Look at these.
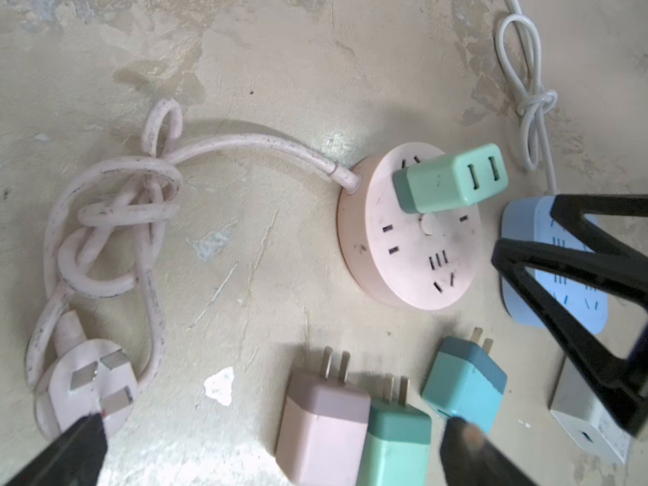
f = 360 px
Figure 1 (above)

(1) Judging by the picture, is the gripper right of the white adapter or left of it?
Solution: right
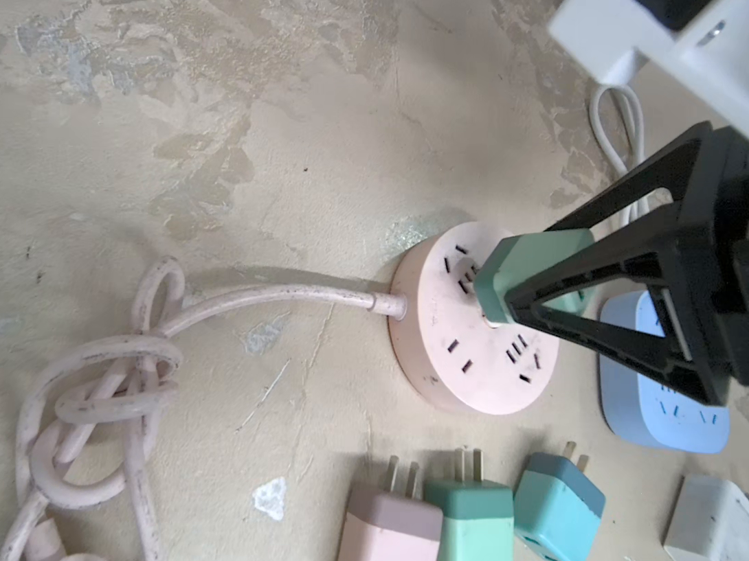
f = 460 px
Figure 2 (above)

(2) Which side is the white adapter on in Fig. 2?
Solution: right
